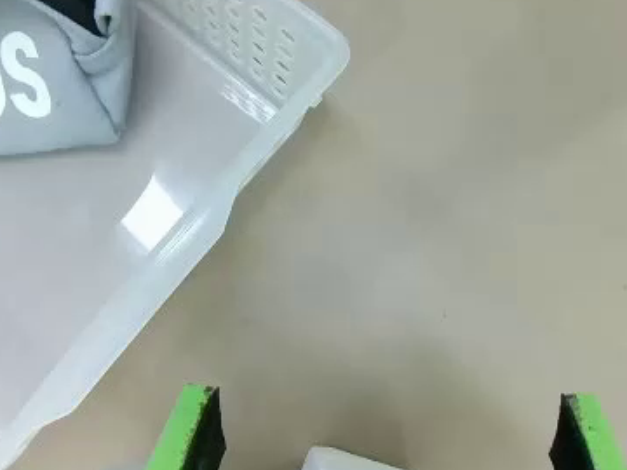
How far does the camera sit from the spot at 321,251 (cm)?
24.4
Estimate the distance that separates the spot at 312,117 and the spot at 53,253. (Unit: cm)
12.0
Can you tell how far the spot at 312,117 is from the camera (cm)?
25.1
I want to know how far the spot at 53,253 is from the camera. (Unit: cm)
24.6
